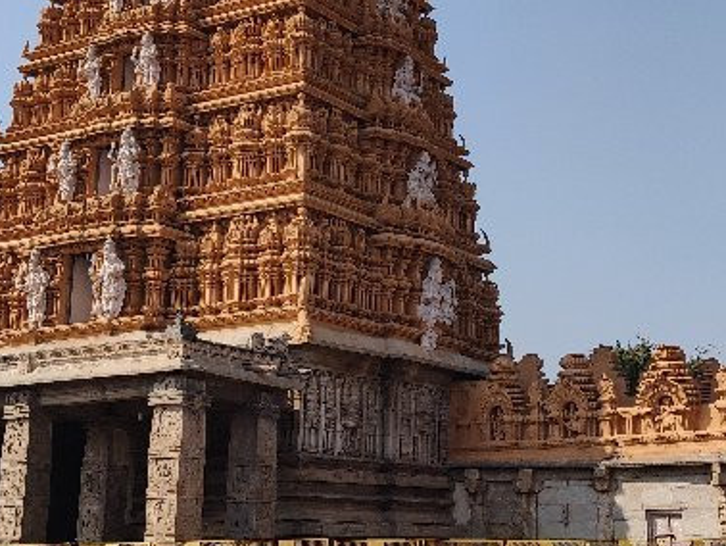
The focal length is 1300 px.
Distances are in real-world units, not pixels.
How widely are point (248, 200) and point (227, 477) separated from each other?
28.2 feet

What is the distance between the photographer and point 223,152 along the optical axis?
40.1 m

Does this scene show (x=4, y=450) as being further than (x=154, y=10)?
No

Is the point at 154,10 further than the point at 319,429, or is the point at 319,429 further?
the point at 154,10

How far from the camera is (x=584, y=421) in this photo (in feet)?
121

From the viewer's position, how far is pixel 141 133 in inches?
1620

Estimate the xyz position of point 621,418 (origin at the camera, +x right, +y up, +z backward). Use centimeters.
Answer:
(723, -405, -3622)

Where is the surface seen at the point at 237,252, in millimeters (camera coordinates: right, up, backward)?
(-3563, 618, -37832)

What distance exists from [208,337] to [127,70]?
35.6 ft

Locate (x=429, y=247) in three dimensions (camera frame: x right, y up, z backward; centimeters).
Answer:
(203, 80, -3960)

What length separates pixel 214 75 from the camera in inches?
1642

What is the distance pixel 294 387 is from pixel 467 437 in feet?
22.5

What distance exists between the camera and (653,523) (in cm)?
3532

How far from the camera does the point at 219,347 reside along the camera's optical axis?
3216 centimetres

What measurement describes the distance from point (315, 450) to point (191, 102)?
12456mm

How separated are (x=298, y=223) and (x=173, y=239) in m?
4.87

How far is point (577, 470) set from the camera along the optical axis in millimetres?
36766

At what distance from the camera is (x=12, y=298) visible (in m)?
42.0

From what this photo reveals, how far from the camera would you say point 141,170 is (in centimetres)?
4086

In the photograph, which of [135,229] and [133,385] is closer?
[133,385]

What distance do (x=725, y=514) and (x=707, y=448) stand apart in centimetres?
174
